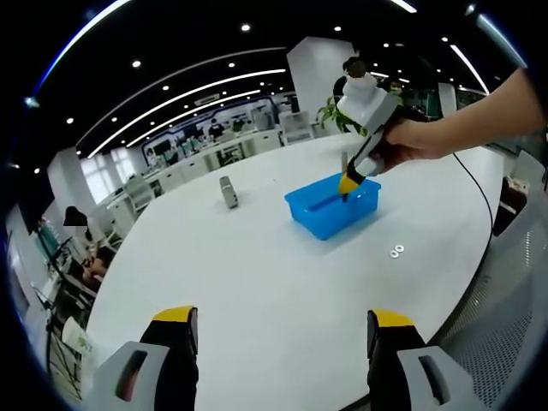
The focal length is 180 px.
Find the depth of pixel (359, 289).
About 21.1 cm.
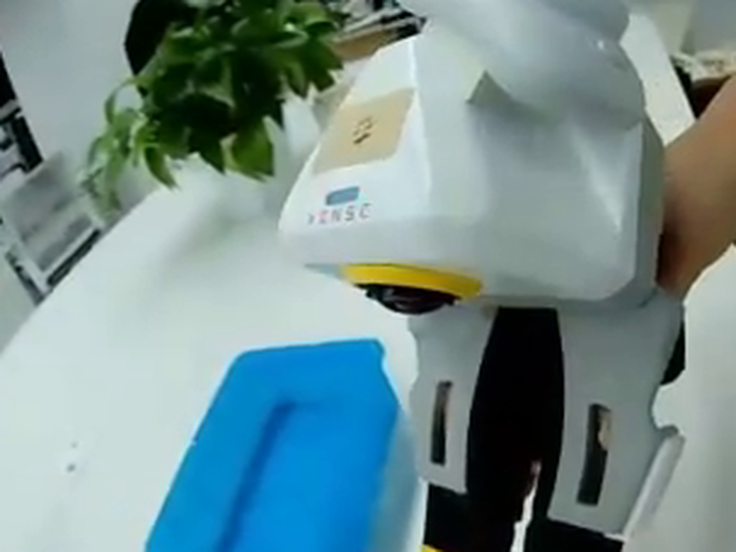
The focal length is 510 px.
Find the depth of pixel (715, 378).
About 25.2 cm.
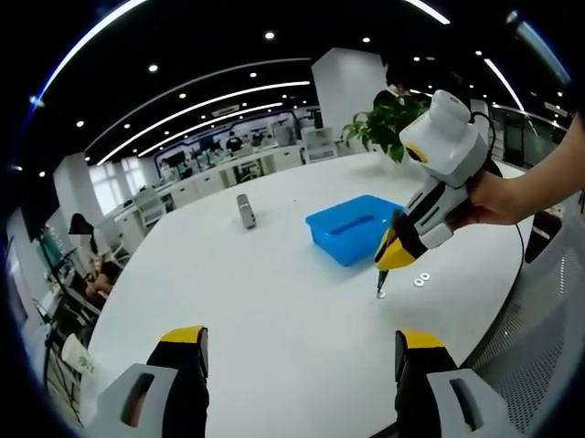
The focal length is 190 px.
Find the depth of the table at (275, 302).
About 27.2 cm.
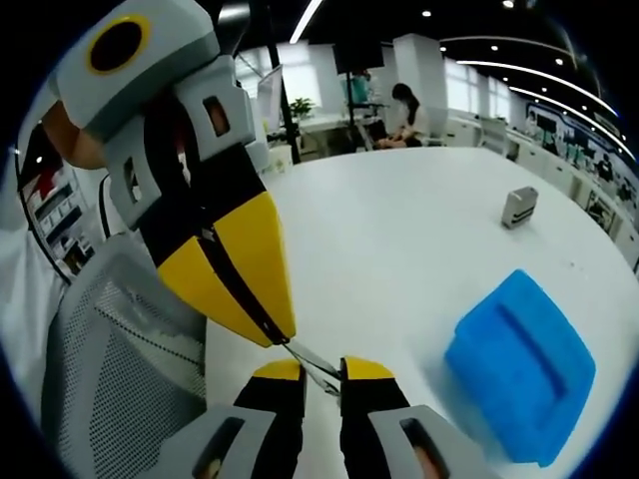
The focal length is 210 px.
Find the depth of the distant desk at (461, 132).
About 205.8 cm.
